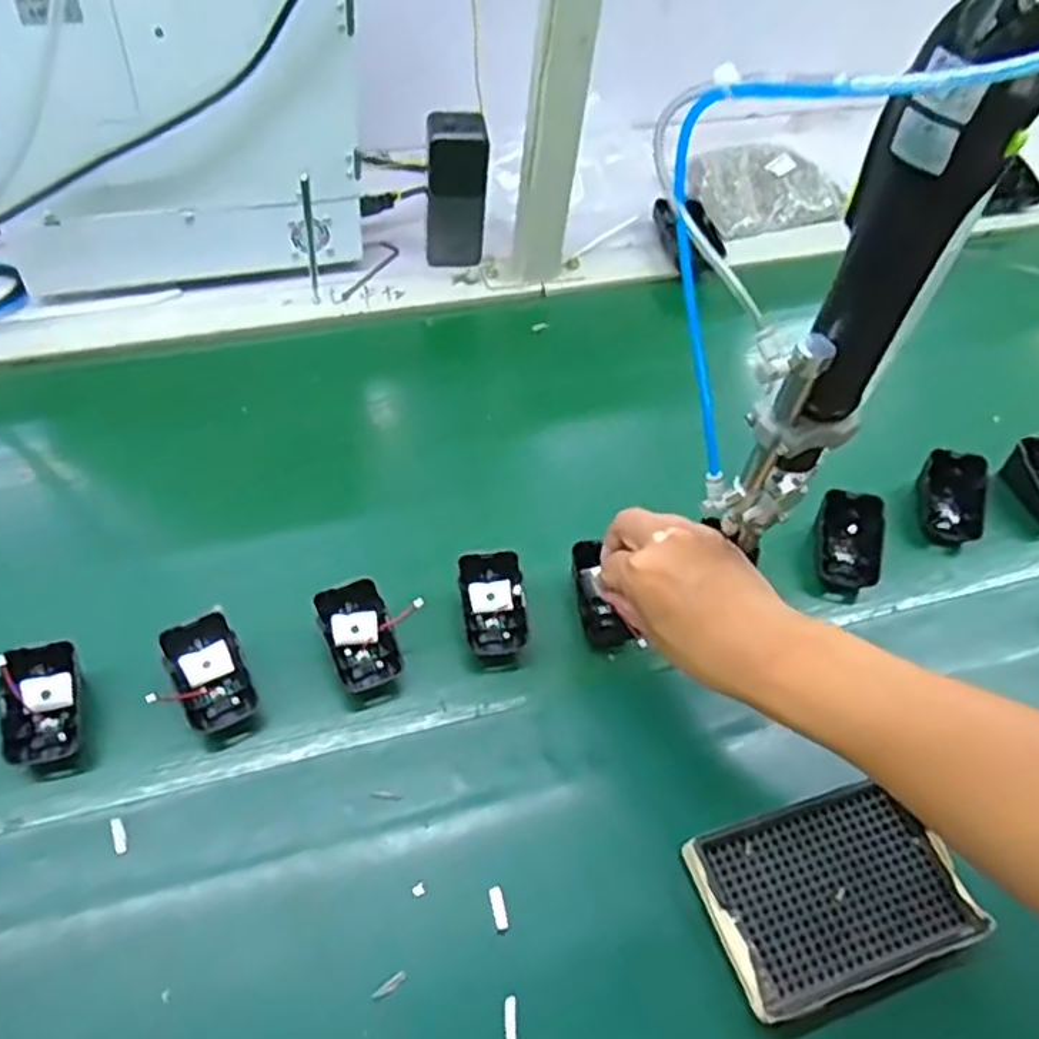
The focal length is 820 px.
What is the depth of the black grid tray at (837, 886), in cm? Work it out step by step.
Edges: (720, 942), (944, 844)
Physical size ≈ 13.8 cm
Size in the image = √((944 - 720)² + (942 - 844)²) = 244 px
Distance = focal length · physical size / size in the image = 820 · 13.8 / 244 = 46.4 cm
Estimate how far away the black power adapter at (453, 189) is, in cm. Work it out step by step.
Edges: (458, 111), (455, 267)
Physical size ≈ 14.5 cm
Size in the image = √((458 - 455)² + (267 - 111)²) = 156 px
Distance = focal length · physical size / size in the image = 820 · 14.5 / 156 = 76.2 cm
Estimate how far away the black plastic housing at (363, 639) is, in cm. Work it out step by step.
Edges: (342, 584), (383, 691)
Physical size ≈ 7.5 cm
Size in the image = √((383 - 342)² + (691 - 584)²) = 115 px
Distance = focal length · physical size / size in the image = 820 · 7.5 / 115 = 53.5 cm
